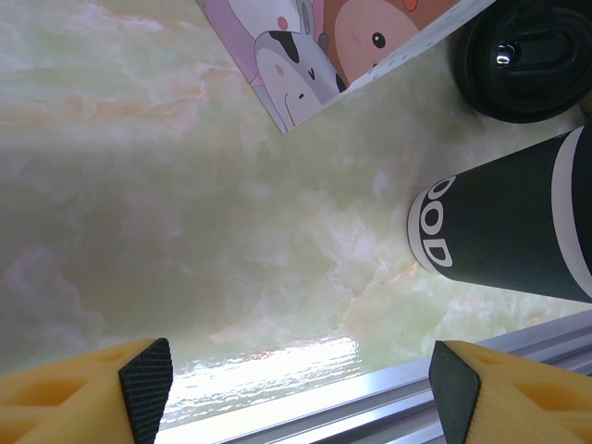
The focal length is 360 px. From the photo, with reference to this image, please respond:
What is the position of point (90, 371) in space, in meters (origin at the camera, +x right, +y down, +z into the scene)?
(-0.041, 0.030, 0.072)

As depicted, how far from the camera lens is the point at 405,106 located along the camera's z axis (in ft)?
0.790

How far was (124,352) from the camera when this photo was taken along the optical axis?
0.082m

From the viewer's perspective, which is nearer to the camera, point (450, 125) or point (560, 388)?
point (560, 388)

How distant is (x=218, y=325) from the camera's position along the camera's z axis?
17.8cm

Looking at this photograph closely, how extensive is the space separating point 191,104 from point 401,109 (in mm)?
136

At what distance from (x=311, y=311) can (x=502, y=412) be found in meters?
0.140

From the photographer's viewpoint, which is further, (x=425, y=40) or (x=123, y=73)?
(x=123, y=73)

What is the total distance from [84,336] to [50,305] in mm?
19

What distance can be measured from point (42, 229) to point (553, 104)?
295 millimetres

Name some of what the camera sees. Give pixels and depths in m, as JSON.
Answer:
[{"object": "metal rail", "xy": [393, 388], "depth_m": 0.217}]

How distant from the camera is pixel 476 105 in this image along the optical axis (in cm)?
25.1

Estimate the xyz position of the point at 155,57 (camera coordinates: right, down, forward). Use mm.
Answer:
(-68, -80, 176)

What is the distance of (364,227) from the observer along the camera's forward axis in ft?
0.717

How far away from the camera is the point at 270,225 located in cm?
19.3

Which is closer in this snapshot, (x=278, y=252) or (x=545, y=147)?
(x=545, y=147)

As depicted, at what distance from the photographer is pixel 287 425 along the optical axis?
18.7 centimetres

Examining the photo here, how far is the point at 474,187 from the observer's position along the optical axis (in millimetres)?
175
